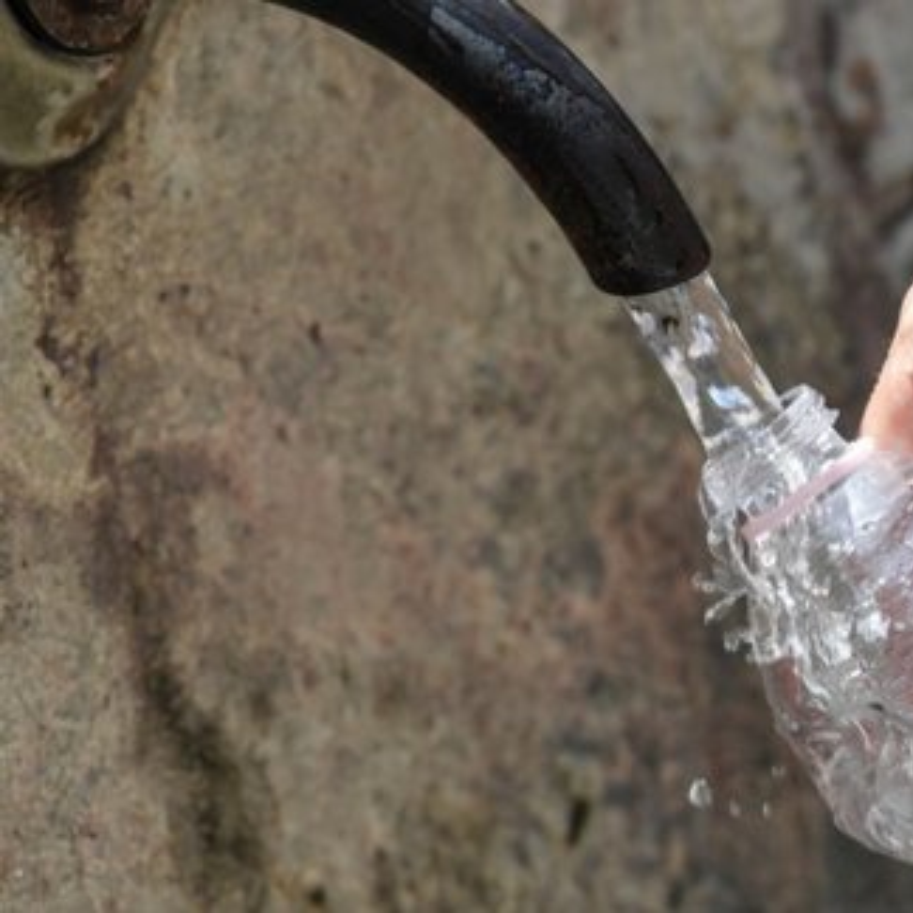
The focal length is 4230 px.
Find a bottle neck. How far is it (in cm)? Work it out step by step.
Location: (770, 457)
Opposite edges: (705, 508), (835, 412)
Size in pixels = sqrt((835 - 705)^2 + (508 - 412)^2) = 162 px
Actual size: about 2.7 cm
Depth = focal length * actual size / size in pixels = 4230 * 2.7 / 162 = 70.5 cm
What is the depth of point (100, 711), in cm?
75.4
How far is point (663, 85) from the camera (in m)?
0.927
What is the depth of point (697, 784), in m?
0.908
